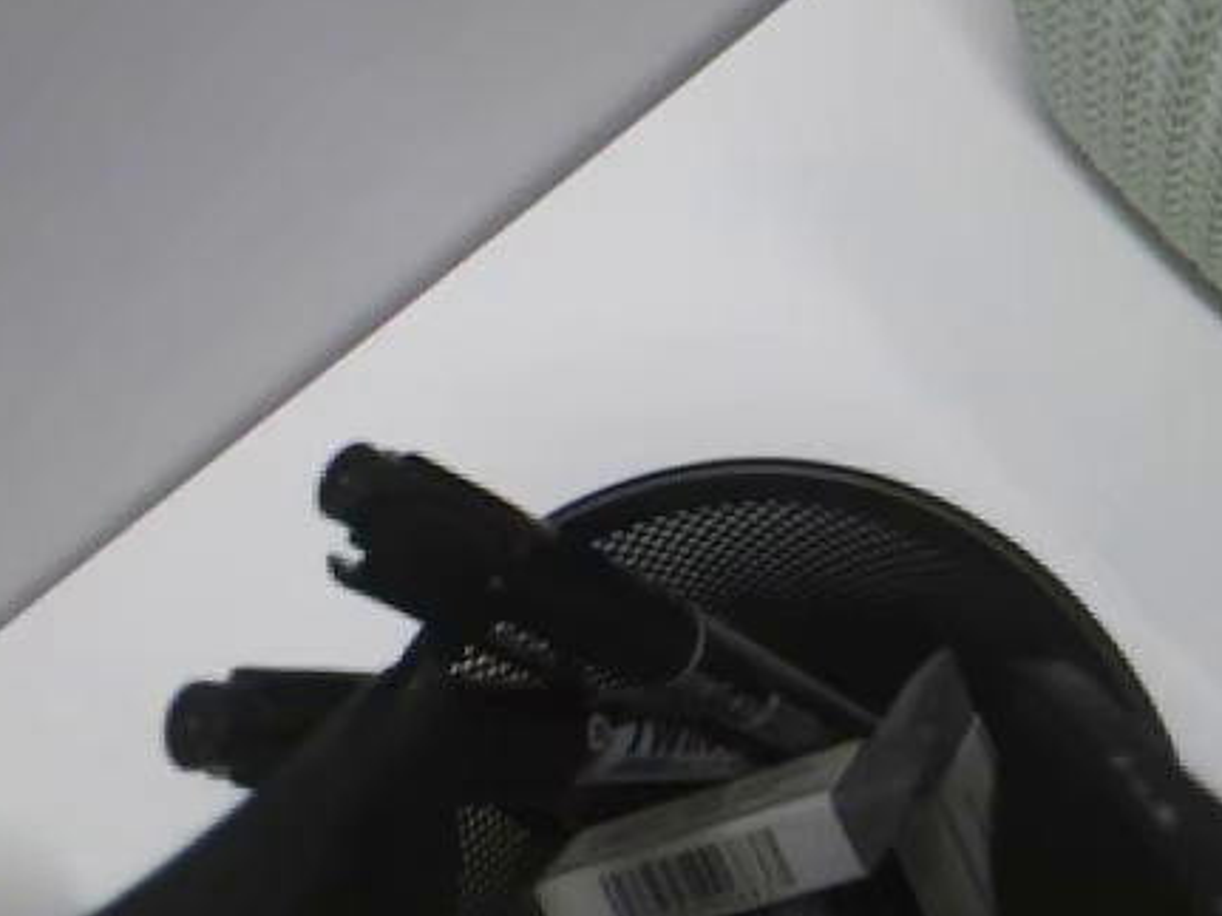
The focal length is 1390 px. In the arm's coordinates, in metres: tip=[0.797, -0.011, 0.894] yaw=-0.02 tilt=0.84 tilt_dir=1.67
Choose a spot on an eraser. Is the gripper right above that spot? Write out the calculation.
Eraser: at (761, 838)
Going straight down, the gripper lands at: (744, 840)
Error right in the image: about 0.002 m
Error up in the image: about 0.000 m
Image right, in the arm's axes = (cos(yaw), sin(yaw)) = (cos(-0.02), sin(-0.02)) = (1.000, -0.020)
Image up, in the arm's axes = (-sin(yaw), cos(yaw)) = (0.020, 1.000)
Move = error right * image right + error up * image up = 0.002 * (1.000, -0.020) + 0.000 * (0.020, 1.000) = (0.002, 0.000) m
New position = tip + move = (0.797, -0.011) + (0.002, 0.000) = (0.799, -0.011) m
Distance to move = sqrt(0.002^2 + 0.000^2) = 0.002 m
Lined up (within 0.02 m)? 0.002 < 0.02, so yes
